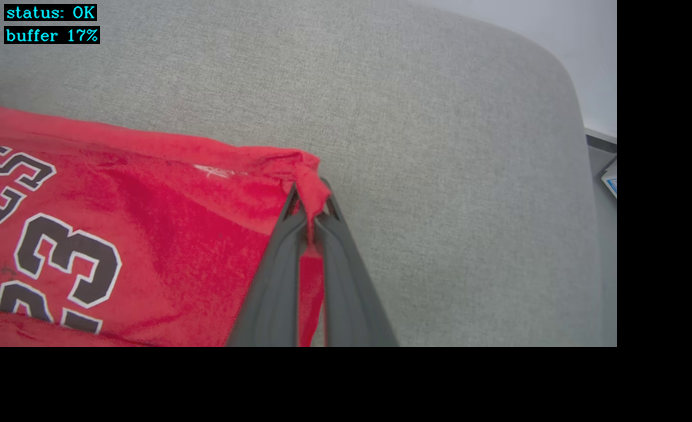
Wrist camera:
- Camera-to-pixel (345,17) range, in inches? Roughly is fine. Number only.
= 10
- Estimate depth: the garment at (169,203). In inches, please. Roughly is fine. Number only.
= 7
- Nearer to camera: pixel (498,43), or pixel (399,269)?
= pixel (399,269)
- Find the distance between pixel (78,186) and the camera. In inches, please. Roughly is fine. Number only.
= 7
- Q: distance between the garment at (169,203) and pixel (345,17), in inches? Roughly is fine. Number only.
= 10
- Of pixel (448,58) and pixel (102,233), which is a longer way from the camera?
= pixel (448,58)
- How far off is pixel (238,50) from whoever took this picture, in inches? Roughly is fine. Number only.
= 9
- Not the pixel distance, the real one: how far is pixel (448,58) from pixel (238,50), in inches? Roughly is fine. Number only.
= 8
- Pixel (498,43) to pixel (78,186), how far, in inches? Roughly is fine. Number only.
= 17
